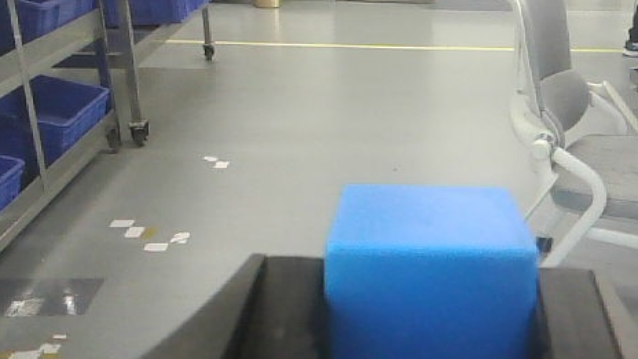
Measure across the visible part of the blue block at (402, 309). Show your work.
Physical size ≈ 2.9 cm
Opposite edges: (332, 309), (532, 309)
Apparent size = 532 − 332 = 200 px
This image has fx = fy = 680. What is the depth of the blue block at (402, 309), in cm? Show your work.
Depth = focal length × physical size / apparent size = 680 × 2.9 / 200 = 9.9 cm
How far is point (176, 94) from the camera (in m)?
3.37
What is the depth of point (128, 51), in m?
2.62
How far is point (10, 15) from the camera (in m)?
1.90
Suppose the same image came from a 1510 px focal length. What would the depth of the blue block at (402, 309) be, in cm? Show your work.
Depth = focal length × physical size / apparent size = 1510 × 2.9 / 200 = 21.9 cm
